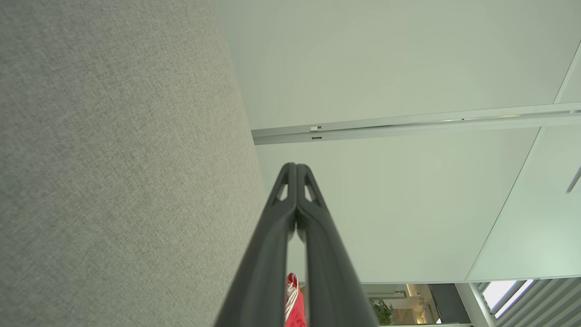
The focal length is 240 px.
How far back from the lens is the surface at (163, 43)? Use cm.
20.0 cm

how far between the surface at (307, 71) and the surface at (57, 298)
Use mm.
682 mm

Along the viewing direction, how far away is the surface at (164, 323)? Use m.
0.188 m

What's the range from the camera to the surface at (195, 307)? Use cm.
22.7 cm

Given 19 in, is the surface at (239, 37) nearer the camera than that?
no

